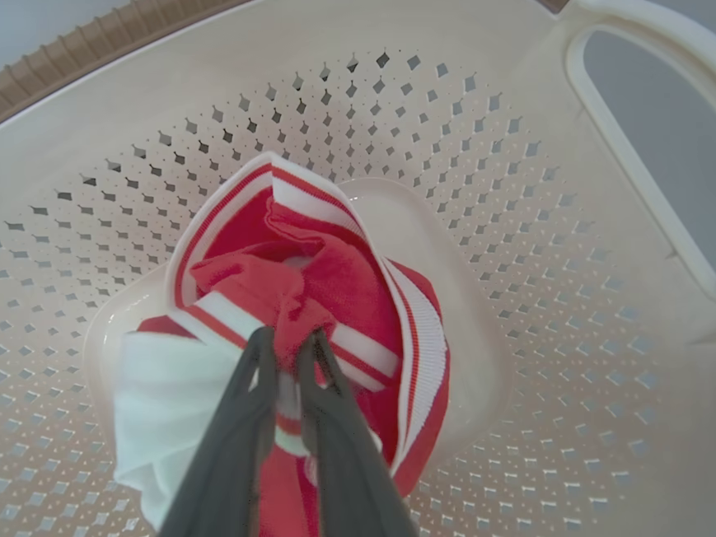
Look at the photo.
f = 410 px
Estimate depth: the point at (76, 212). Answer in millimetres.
147 millimetres from the camera.
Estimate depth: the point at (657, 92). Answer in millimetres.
273 millimetres from the camera.
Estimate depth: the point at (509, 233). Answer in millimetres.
182 millimetres from the camera.
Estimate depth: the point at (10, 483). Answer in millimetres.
136 millimetres from the camera.
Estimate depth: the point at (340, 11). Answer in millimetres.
134 millimetres from the camera.
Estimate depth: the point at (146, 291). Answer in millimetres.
207 millimetres from the camera.
